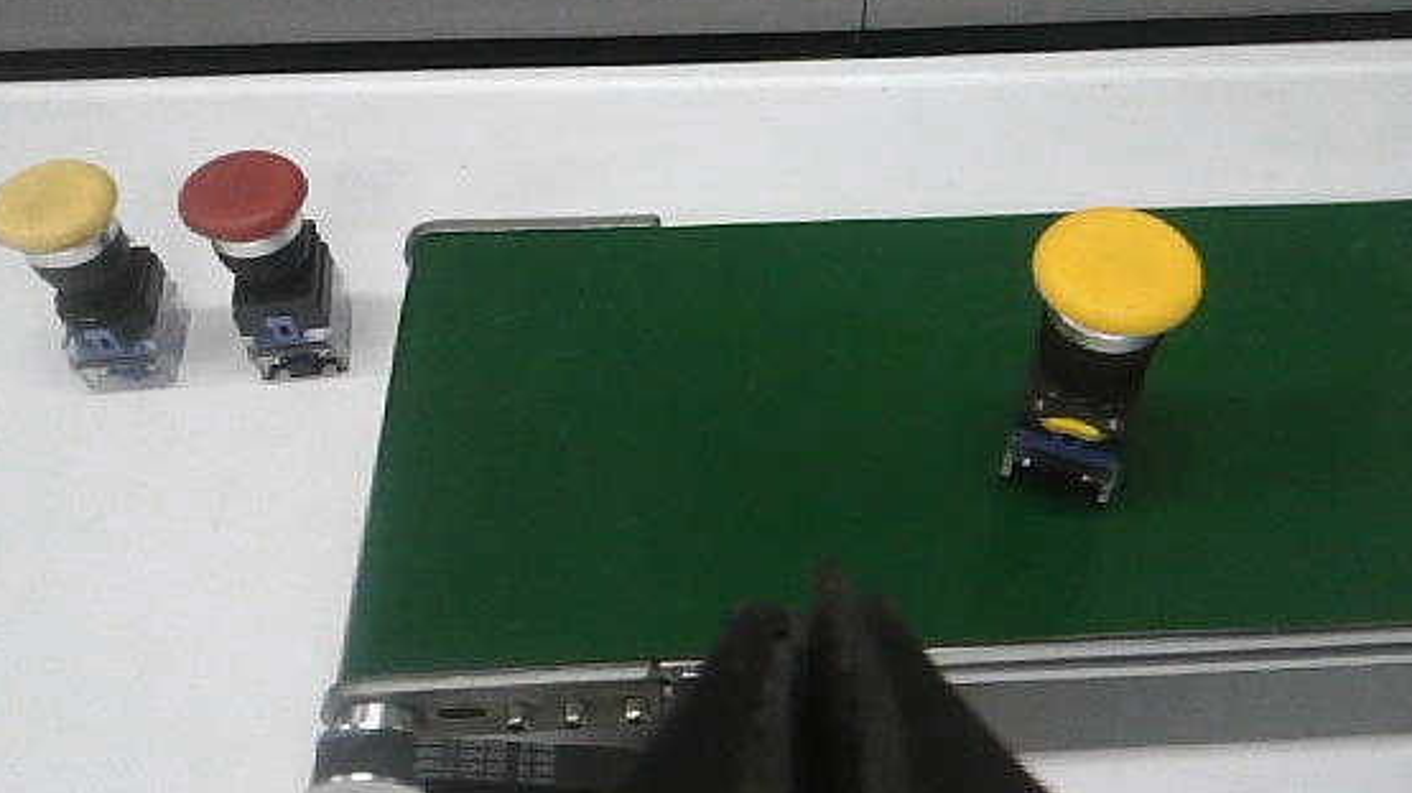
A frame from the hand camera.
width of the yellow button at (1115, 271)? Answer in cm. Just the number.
3.7

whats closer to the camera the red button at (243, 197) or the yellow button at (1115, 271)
yellow button

